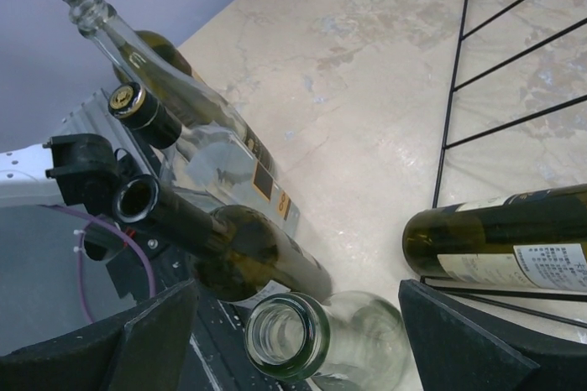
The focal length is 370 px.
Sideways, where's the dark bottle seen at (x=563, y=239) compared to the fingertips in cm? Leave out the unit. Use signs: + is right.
+17

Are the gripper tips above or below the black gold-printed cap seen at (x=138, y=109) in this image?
below

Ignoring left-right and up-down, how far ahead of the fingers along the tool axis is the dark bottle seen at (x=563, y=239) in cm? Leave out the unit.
7

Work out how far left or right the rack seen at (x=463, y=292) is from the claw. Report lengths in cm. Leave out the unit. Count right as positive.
+17

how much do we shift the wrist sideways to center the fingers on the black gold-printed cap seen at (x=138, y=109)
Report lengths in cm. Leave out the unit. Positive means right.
-11

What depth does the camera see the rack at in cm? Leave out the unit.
38

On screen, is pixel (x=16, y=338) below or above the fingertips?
below

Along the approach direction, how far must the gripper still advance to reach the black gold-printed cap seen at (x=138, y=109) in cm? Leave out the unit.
13

